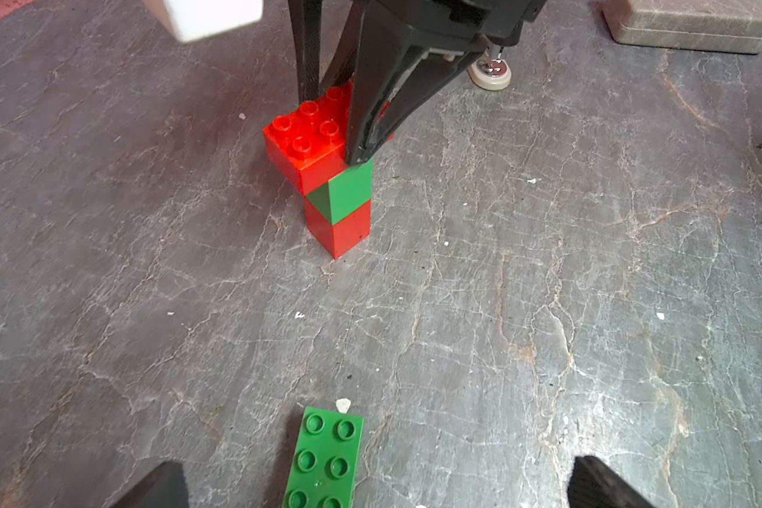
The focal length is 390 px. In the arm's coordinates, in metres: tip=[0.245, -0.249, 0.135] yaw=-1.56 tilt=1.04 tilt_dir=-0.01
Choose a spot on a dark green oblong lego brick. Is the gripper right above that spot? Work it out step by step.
Dark green oblong lego brick: at (317, 490)
Going straight down, the gripper lands at: (369, 503)
Offset right in the image ≈ -0.025 m
Offset up in the image ≈ 0.004 m
Image right, in the arm's axes = (cos(yaw), sin(yaw)) = (cos(-1.56), sin(-1.56)) = (0.011, -1.000)
Image up, in the arm's axes = (-sin(yaw), cos(yaw)) = (1.000, 0.011)
Move = offset right · image right + offset up · image up = -0.025 · (0.011, -1.000) + 0.004 · (1.000, 0.011) = (0.004, 0.025) m
Goal = tip + move = (0.245, -0.249) + (0.004, 0.025) = (0.249, -0.224) m
Length of the move = √(0.004² + 0.025²) = 0.025 m
Lined up (within 0.02 m)? 0.025 ≥ 0.02, so no
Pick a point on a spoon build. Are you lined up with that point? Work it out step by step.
Spoon build: at (341, 211)
Going straight down, the gripper lands at: (369, 503)
Offset right in the image ≈ -0.018 m
Offset up in the image ≈ 0.139 m
Image right, in the arm's axes = (cos(yaw), sin(yaw)) = (cos(-1.56), sin(-1.56)) = (0.011, -1.000)
Image up, in the arm's axes = (-sin(yaw), cos(yaw)) = (1.000, 0.011)
Move = offset right · image right + offset up · image up = -0.018 · (0.011, -1.000) + 0.139 · (1.000, 0.011) = (0.139, 0.020) m
Goal = tip + move = (0.245, -0.249) + (0.139, 0.020) = (0.384, -0.229) m
Length of the move = √(0.139² + 0.020²) = 0.140 m
Lined up (within 0.02 m)? 0.140 ≥ 0.02, so no
